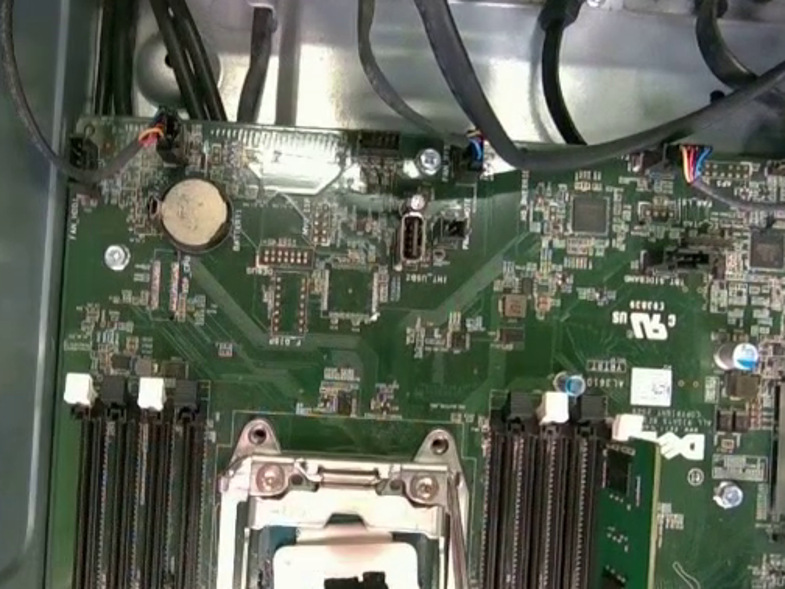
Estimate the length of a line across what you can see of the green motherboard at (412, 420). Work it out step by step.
True span ≈ 22.4 cm
Edges: (56, 420), (774, 420)
Apparent span = 774 - 56 = 718 px
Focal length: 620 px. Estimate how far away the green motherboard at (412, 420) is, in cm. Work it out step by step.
Depth = focal length * true span / apparent span = 620 * 22.4 / 718 = 19.3 cm
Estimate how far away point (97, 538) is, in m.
0.186
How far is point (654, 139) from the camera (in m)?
0.184
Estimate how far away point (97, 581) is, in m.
0.187
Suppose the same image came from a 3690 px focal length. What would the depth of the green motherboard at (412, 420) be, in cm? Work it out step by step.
Depth = focal length * true span / apparent span = 3690 * 22.4 / 718 = 115.1 cm
